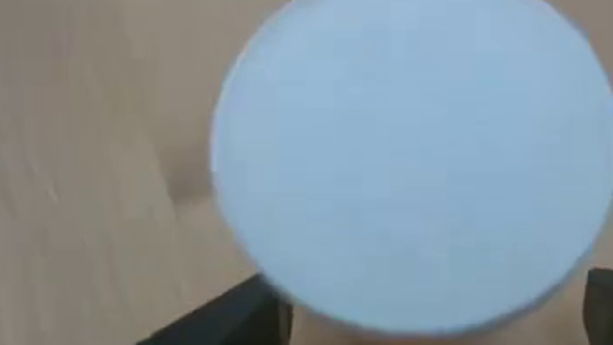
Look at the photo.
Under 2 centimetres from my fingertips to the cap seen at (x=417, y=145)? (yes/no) No.
